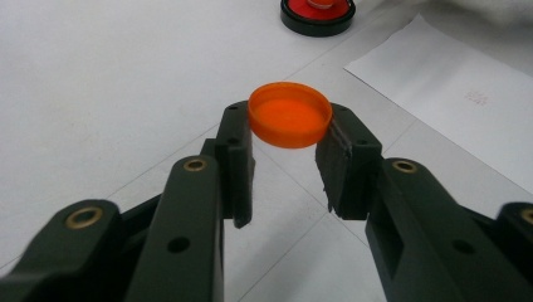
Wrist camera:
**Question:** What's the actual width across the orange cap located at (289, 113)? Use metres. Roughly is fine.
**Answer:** About 0.03 meters.

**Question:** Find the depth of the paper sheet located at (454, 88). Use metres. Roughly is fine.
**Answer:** About 0.21 meters.

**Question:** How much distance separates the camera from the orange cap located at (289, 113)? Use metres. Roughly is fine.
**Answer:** About 0.11 meters.

